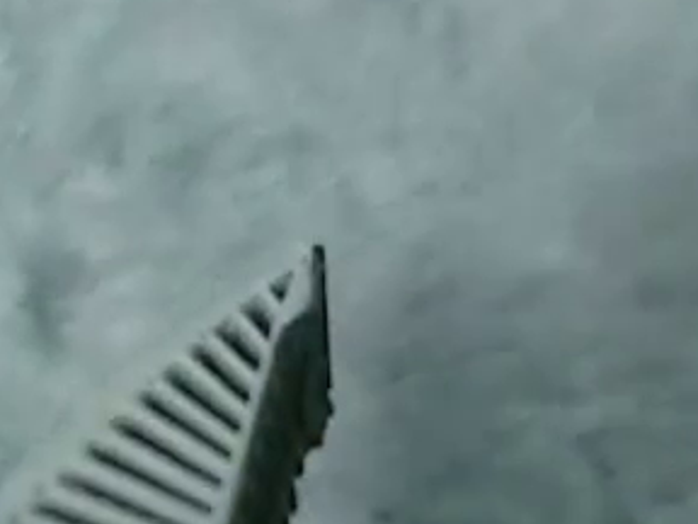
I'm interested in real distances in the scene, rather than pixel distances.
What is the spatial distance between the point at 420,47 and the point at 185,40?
0.04 metres

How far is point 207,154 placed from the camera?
0.18 metres

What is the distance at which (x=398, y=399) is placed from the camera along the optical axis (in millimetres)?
188

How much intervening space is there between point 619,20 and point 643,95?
0.049 feet

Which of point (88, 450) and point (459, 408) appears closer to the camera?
point (88, 450)

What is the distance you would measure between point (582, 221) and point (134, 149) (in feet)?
0.26

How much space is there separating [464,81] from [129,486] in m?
0.12

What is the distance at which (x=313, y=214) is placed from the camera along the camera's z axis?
0.614ft

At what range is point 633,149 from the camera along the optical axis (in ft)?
0.65

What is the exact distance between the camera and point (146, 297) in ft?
0.59

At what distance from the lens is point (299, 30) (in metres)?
0.19

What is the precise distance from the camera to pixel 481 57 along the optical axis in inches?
7.65

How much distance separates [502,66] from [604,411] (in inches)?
2.53

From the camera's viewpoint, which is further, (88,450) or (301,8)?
(301,8)

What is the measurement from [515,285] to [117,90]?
76 mm

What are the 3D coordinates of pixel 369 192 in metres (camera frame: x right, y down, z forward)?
(0.004, -0.012, 0.189)

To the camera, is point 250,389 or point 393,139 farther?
point 393,139

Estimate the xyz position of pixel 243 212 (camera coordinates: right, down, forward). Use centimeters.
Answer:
(-1.8, -0.8, 18.5)

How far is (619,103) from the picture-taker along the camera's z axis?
19.9 cm

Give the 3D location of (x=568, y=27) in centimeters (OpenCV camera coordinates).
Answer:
(4.1, -4.3, 19.8)

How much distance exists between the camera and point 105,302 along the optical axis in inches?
7.09
